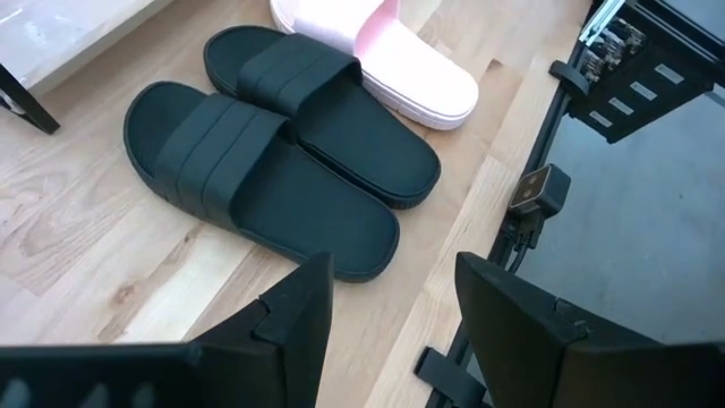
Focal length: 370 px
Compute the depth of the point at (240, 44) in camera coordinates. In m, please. About 0.334m
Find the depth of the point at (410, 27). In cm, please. About 43.5cm
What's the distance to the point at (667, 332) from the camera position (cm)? About 139.2cm
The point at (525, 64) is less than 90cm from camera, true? Yes
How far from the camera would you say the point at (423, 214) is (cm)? About 34.8cm
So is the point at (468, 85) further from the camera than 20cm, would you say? Yes
